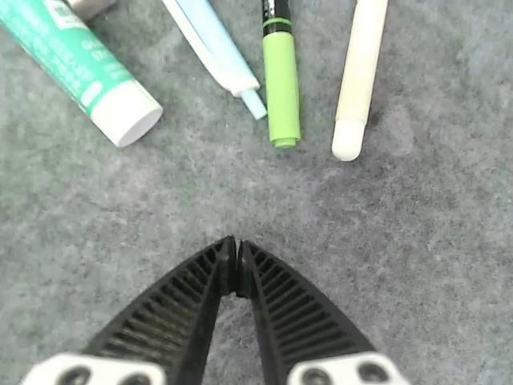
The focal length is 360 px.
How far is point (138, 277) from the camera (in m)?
0.13
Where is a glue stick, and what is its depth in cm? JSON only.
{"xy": [80, 69], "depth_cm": 11.3}
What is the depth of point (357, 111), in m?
0.14
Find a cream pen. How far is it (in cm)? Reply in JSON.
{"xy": [360, 72], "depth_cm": 14.2}
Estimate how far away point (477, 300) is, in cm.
15.2
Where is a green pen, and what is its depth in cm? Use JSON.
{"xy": [280, 80], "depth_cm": 13.1}
